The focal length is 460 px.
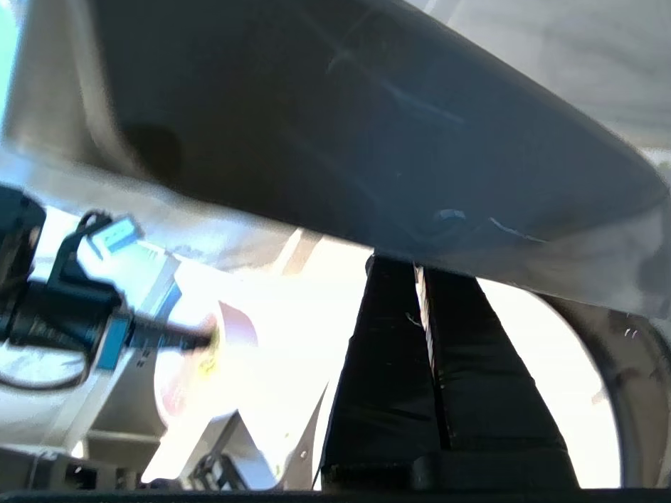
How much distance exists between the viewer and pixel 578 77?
1.211ft

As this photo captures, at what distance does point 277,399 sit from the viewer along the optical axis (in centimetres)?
70.2

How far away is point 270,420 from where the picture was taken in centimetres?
69.7

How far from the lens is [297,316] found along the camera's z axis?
72.9cm

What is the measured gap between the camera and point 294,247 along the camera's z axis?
2.507ft

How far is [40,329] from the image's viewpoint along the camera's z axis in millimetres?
416

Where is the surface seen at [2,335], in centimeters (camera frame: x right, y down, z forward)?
(-27.3, 7.0, 40.6)

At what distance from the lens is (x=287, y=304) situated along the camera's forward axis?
76.2cm

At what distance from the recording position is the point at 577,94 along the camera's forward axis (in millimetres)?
378

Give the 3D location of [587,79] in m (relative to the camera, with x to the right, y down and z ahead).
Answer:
(0.212, -0.145, 0.364)

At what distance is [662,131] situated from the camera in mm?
348

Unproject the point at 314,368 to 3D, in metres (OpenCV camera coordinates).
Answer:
(-0.028, 0.169, 0.664)
